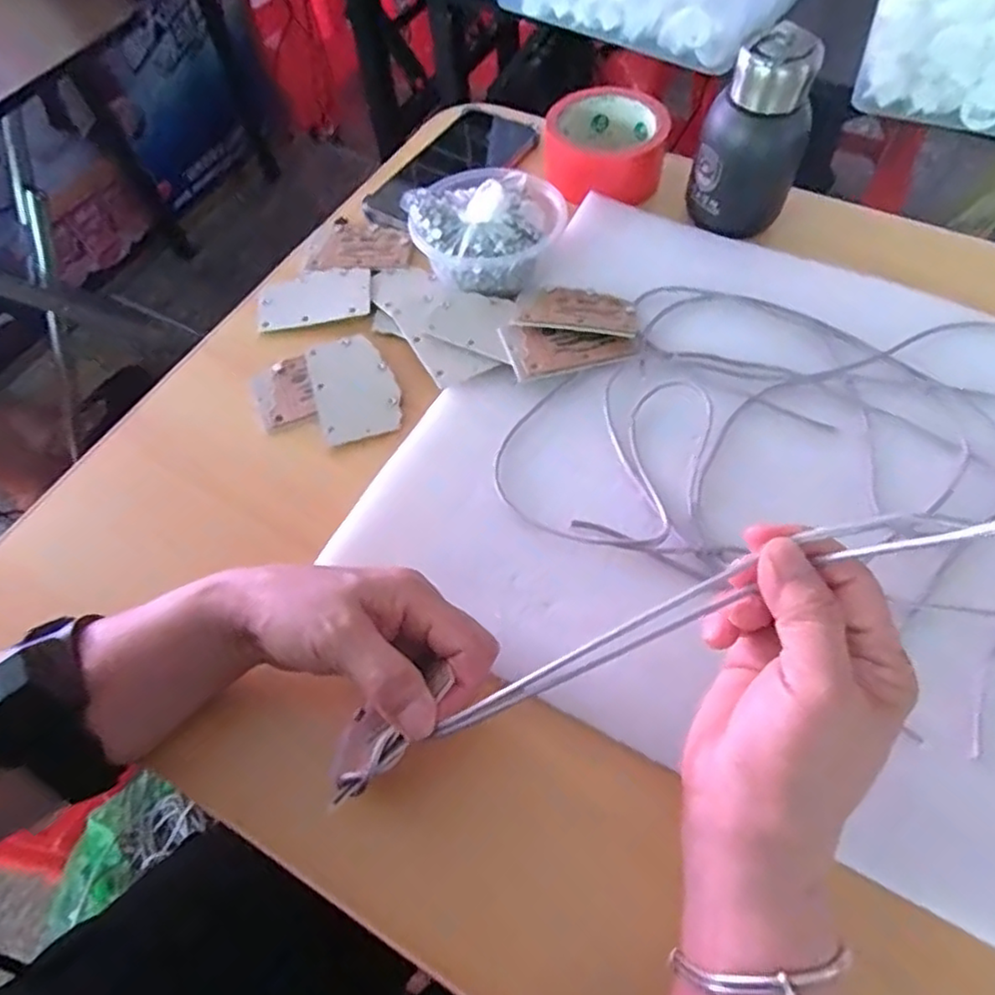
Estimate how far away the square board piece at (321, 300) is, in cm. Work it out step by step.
Opposite edges: (257, 307), (370, 291)
Actual size ~ 8.6 cm
Size in pixels = sqrt((370 - 257)**2 + (307 - 291)**2) = 114 px
Focal length ~ 650 px
Distance = focal length * actual size / size in pixels = 650 * 8.6 / 114 = 49.0 cm
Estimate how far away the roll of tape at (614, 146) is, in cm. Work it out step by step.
Opposite edges: (541, 135), (669, 135)
Actual size ~ 10.6 cm
Size in pixels = 669 - 541 = 128 px
Distance = focal length * actual size / size in pixels = 650 * 10.6 / 128 = 53.8 cm
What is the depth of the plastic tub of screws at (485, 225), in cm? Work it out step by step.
Opposite edges: (407, 219), (569, 219)
Actual size ~ 11.6 cm
Size in pixels = 569 - 407 = 162 px
Distance = focal length * actual size / size in pixels = 650 * 11.6 / 162 = 46.5 cm
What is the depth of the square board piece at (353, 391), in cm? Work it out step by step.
Opposite edges: (341, 339), (368, 439)
Actual size ~ 7.1 cm
Size in pixels = sqrt((368 - 341)**2 + (439 - 339)**2) = 104 px
Distance = focal length * actual size / size in pixels = 650 * 7.1 / 104 = 44.4 cm
